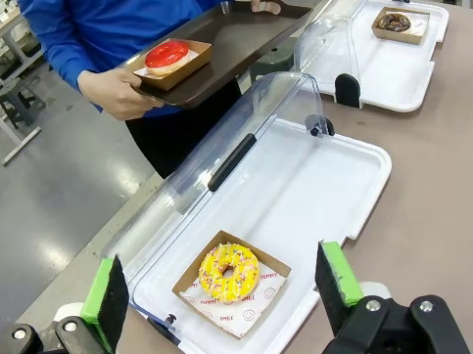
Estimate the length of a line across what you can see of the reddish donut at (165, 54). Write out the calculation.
Actual span ≈ 8.6 cm
Opposite edges: (146, 64), (186, 44)
Apparent span = sqrt((186 - 146)^2 + (64 - 44)^2) = 45 px
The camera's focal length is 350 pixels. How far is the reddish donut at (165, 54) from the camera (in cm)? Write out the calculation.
Depth = focal length * actual span / apparent span = 350 * 8.6 / 45 = 66.9 cm
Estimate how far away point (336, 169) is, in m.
0.604
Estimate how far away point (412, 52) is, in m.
0.731
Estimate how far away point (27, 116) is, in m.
3.160
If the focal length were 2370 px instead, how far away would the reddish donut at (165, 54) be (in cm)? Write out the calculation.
Depth = focal length * actual span / apparent span = 2370 * 8.6 / 45 = 452.9 cm
